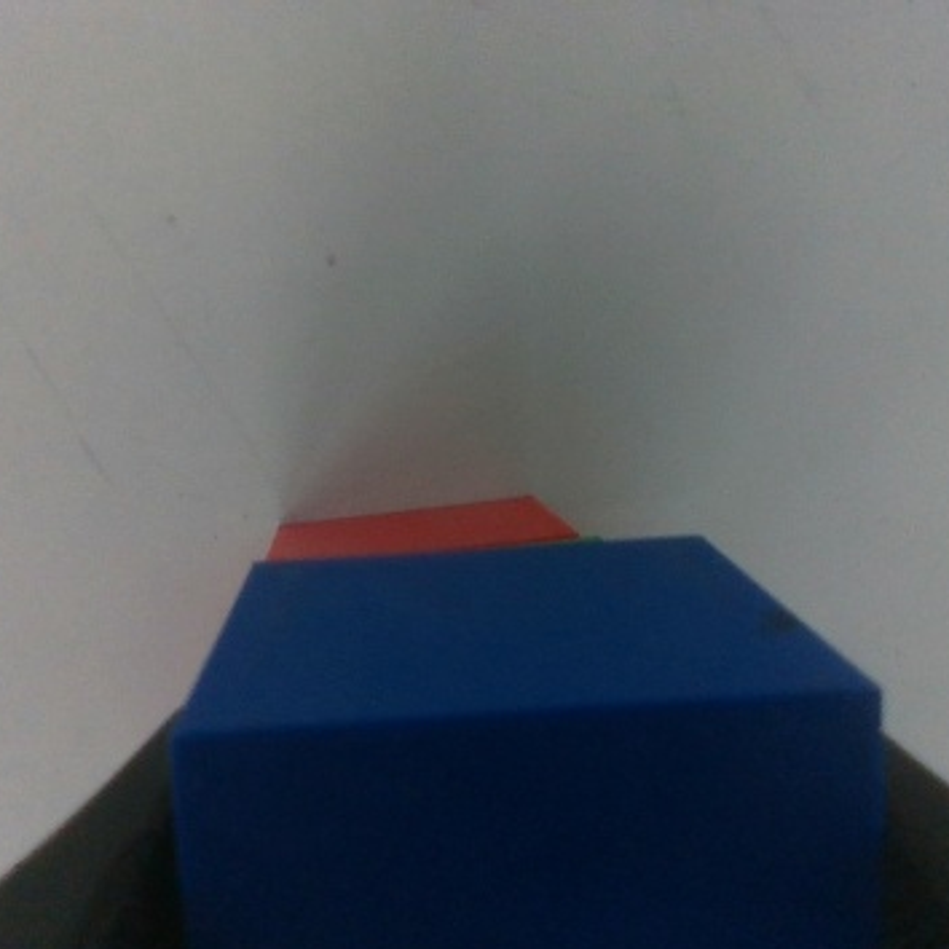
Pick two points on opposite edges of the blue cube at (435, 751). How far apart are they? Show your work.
Actual span ~ 5.7 cm
Edges: (172, 751), (880, 751)
Span in the image = 880 - 172 = 708 px
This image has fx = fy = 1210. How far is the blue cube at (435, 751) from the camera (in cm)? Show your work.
Depth = focal length * actual span / span in the image = 1210 * 5.7 / 708 = 9.7 cm
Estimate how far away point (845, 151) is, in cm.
23.2
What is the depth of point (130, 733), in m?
0.230
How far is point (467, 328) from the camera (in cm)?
22.8
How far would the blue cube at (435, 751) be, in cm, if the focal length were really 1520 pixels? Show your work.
Depth = focal length * actual span / span in the image = 1520 * 5.7 / 708 = 12.2 cm
